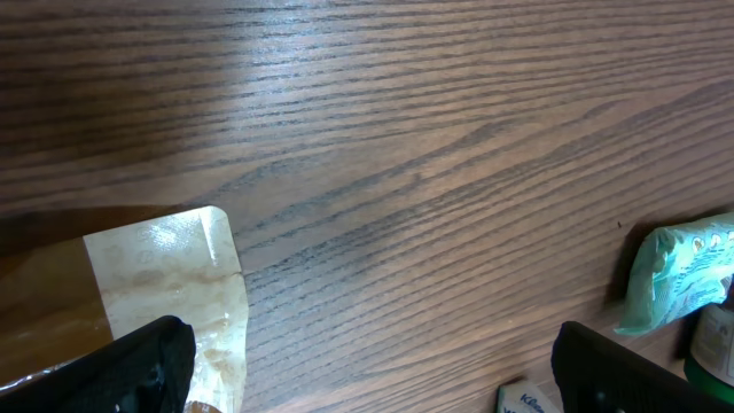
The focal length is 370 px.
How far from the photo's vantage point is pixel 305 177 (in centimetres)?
14.8

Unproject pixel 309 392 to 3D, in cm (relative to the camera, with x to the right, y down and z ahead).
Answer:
(-3.0, 9.3, 18.6)

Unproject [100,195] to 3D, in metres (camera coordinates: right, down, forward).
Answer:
(-0.090, -0.004, 0.123)

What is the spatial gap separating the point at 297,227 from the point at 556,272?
16.5cm

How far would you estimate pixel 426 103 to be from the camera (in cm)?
15.6

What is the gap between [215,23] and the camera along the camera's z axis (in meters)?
0.119

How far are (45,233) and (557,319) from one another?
270 mm

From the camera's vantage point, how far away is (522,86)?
171 millimetres

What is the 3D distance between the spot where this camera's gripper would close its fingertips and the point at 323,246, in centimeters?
7.0

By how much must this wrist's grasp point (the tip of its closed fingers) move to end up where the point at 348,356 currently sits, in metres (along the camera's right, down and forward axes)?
(-0.009, 0.041, 0.092)

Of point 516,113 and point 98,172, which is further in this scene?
point 516,113

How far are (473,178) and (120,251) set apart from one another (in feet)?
0.479

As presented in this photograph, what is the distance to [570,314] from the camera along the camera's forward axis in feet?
0.813

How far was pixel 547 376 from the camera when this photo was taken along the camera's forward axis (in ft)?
0.865

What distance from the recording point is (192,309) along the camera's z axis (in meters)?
0.133

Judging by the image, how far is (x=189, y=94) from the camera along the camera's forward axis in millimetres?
123

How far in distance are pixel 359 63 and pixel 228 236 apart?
82 mm

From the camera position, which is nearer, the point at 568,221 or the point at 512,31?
the point at 512,31

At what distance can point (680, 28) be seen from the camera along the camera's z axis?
7.73 inches

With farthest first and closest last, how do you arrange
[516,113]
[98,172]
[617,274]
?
[617,274], [516,113], [98,172]

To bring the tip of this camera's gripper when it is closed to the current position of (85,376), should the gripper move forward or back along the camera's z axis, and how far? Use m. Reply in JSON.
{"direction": "back", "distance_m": 0.032}

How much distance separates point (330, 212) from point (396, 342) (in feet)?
0.279

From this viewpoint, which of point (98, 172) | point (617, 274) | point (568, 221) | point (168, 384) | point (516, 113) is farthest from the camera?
point (617, 274)

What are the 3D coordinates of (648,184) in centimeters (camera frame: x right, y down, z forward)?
(17.6, -1.5, 23.1)

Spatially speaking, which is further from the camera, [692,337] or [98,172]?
[692,337]

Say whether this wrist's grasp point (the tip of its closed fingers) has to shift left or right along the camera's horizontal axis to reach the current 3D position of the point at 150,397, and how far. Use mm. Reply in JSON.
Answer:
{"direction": "left", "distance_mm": 48}

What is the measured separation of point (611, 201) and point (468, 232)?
104mm
